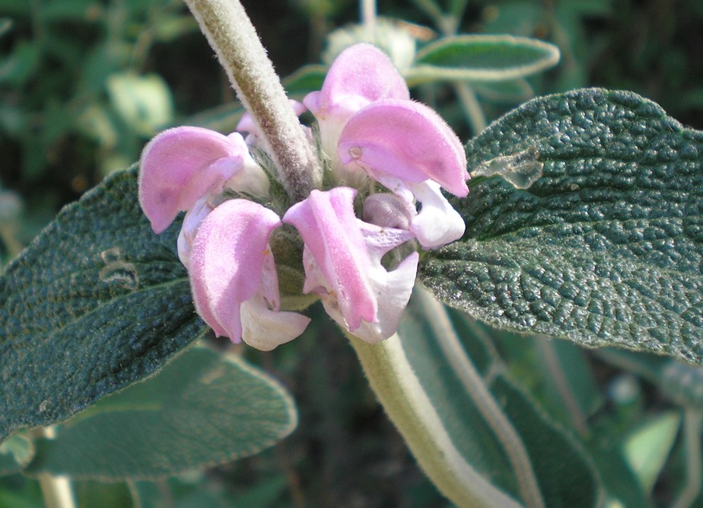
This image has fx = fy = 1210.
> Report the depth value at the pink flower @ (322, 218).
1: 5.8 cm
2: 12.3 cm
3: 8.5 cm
2
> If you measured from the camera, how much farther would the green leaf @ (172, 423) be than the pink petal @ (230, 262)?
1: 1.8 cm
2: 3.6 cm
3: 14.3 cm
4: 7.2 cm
4
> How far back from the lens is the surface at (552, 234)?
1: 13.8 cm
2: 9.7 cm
1
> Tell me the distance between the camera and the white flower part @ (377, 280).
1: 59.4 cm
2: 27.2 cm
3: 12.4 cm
3
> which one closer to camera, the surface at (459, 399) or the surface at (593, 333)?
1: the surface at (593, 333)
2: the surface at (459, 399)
1
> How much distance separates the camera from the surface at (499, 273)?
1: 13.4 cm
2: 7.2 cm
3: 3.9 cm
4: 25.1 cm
1
